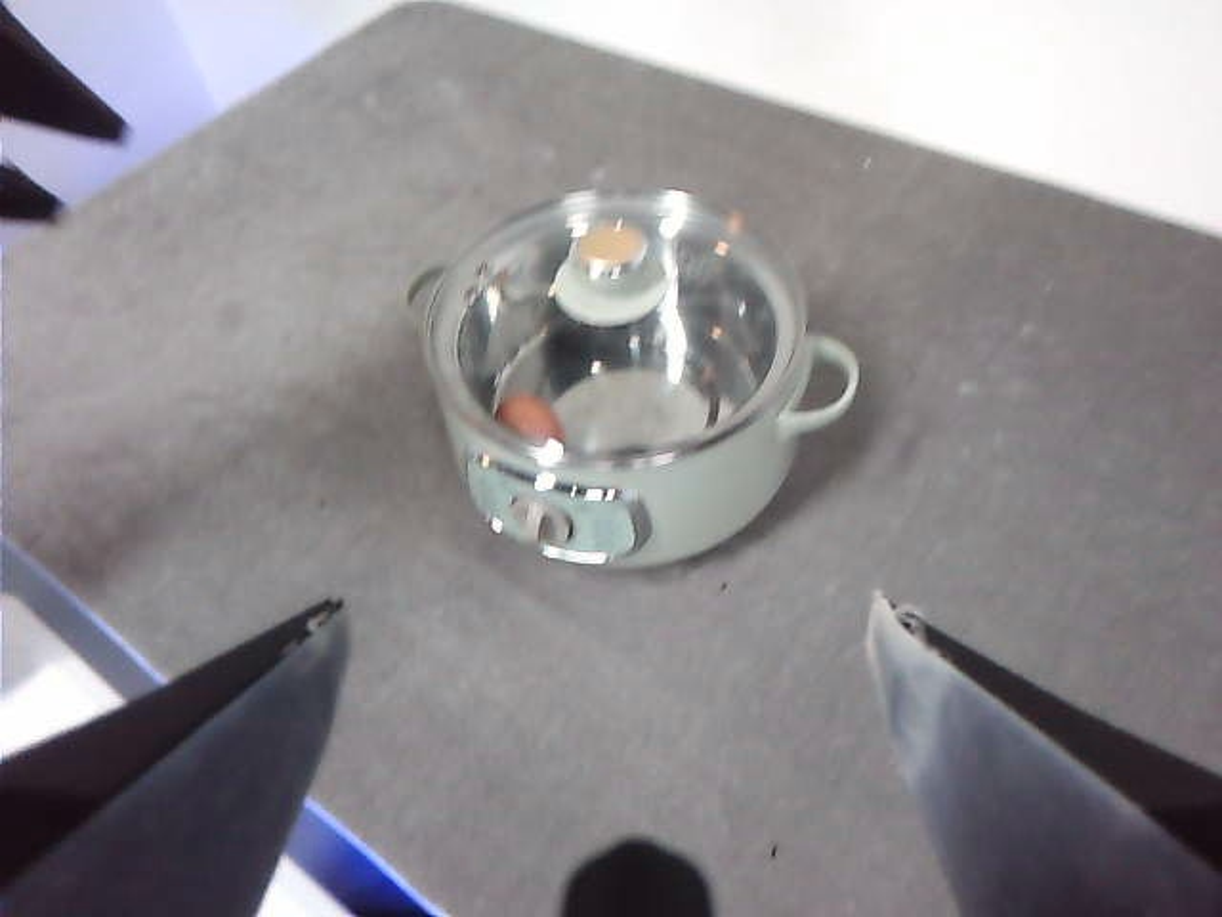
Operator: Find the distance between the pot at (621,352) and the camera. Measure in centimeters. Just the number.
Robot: 64.7
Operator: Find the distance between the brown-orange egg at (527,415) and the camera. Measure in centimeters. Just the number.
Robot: 56.1
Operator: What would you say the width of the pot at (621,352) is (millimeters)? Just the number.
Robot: 243
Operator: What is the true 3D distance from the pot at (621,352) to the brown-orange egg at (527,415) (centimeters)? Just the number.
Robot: 11.7
